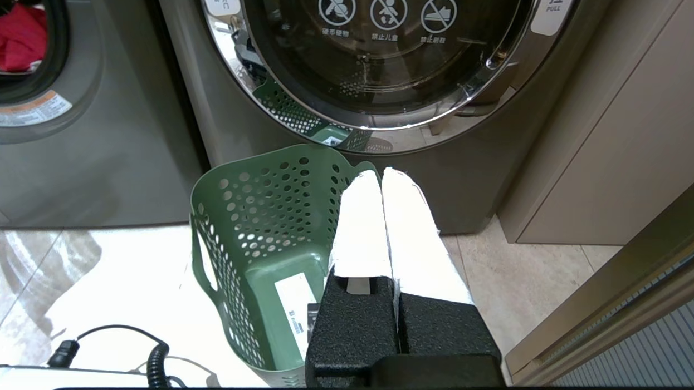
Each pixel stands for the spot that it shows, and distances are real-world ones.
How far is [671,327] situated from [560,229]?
1.751ft

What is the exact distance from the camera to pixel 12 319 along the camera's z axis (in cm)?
72.9

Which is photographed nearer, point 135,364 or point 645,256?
point 645,256

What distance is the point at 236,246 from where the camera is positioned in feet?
2.417

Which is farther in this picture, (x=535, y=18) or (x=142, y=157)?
(x=142, y=157)

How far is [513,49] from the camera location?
21.46 inches

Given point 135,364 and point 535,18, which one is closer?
point 535,18

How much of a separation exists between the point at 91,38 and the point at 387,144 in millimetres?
511

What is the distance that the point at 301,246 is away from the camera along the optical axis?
2.761ft

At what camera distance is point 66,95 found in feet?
2.114

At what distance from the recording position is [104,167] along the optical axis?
2.402 feet

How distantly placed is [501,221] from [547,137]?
0.920 ft

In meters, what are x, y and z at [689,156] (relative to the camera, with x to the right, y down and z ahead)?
(0.669, -0.076, 0.697)

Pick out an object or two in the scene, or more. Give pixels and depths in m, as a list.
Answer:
- basket [237,200]: 0.684 m

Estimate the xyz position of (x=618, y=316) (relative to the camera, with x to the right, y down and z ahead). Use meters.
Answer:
(0.337, 0.151, 0.444)

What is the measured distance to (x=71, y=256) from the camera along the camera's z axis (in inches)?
32.47

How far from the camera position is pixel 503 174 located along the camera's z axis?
2.489 ft

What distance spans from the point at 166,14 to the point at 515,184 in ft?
2.522
